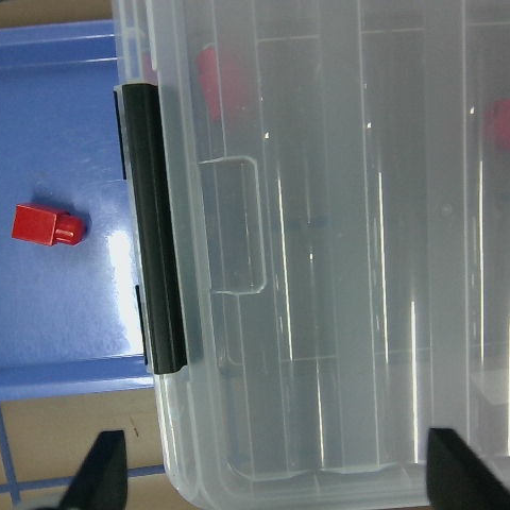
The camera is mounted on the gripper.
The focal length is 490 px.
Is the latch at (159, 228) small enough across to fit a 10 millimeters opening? no
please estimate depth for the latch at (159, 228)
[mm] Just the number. 298
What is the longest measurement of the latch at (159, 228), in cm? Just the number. 17.5
